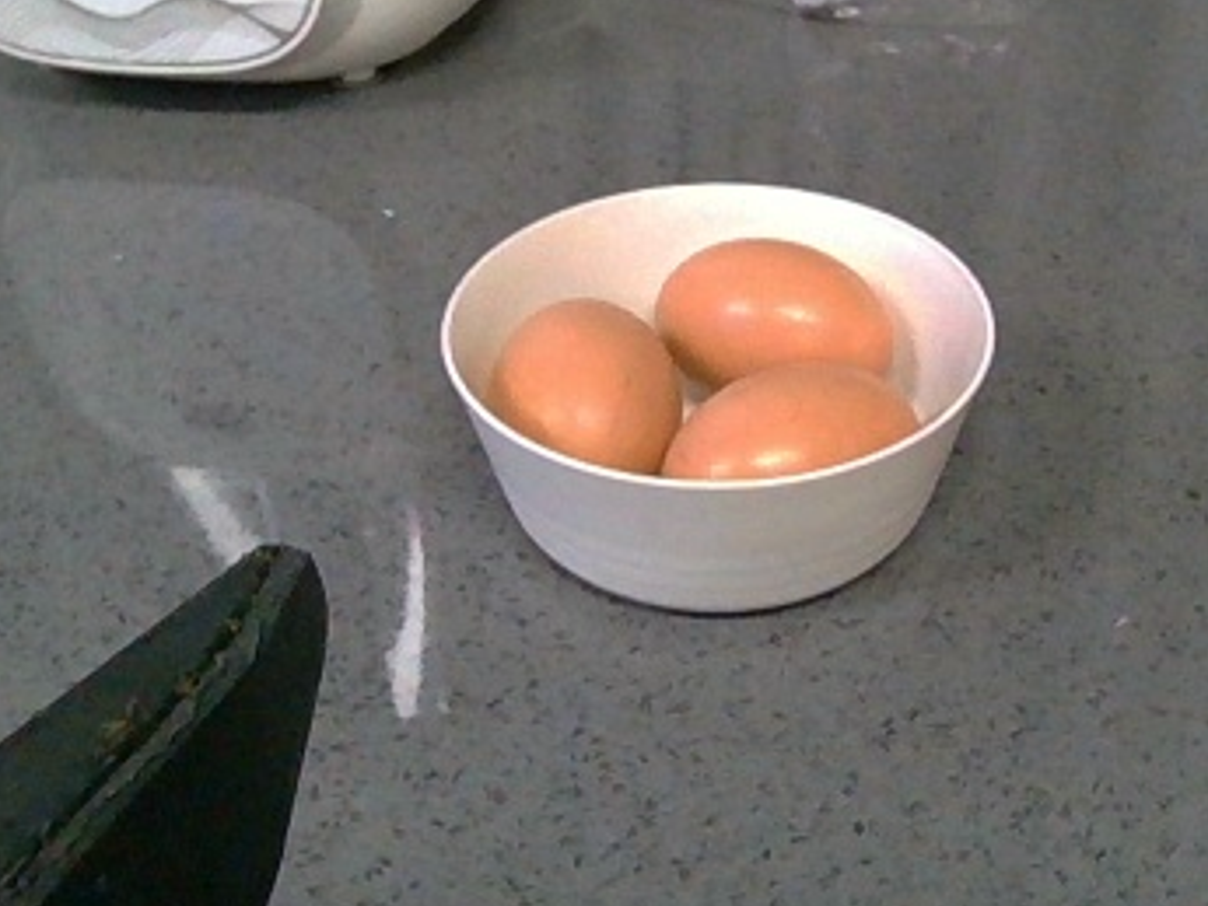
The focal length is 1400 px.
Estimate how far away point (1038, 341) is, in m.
0.380
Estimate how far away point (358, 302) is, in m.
0.394
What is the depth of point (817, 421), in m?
0.276
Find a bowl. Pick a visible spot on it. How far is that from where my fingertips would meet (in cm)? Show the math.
Where the fingertips would meet: pixel (858, 585), depth ≈ 10.0 cm
Bowl: pixel (663, 543), depth ≈ 26.9 cm
Forward = object depth - fingertip depth = 26.9 - 10.0 = 16.9 cm
Right of the fingertips ≈ -2.4 cm
Down from the fingertips ≈ 3.0 cm
Straight-line distance = sqrt(forward^2 + right^2 + down^2) = sqrt(16.9^2 + (-2.4)^2 + 3.0^2) = 17.3 cm
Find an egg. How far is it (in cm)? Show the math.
Location: (586, 386)
Edges: (505, 341), (677, 419)
Size in the image = sqrt((677 - 505)^2 + (419 - 341)^2) = 189 px
Actual size ≈ 4.2 cm
Distance = focal length * actual size / size in the image = 1400 * 4.2 / 189 = 31.1 cm
